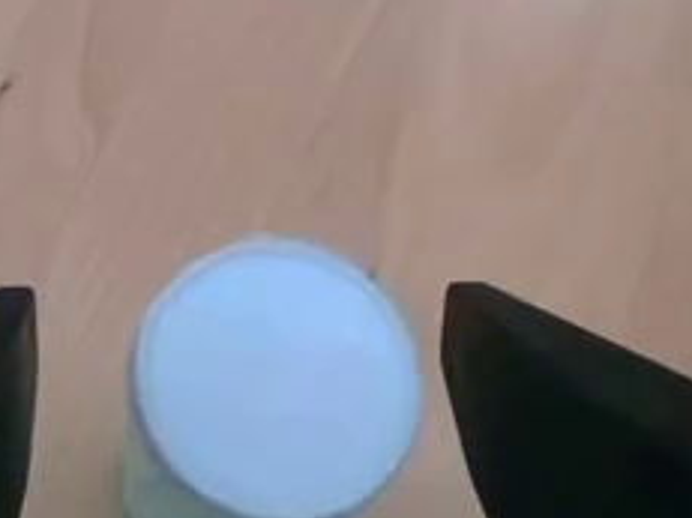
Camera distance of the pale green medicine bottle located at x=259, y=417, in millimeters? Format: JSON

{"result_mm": 88}

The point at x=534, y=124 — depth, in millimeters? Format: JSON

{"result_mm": 184}

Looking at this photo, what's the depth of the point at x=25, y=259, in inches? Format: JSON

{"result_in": 5.9}

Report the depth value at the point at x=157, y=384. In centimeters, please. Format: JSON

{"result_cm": 8.6}

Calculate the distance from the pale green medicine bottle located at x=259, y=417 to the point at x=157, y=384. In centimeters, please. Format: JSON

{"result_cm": 0.9}

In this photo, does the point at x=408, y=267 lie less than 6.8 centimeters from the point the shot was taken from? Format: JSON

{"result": false}

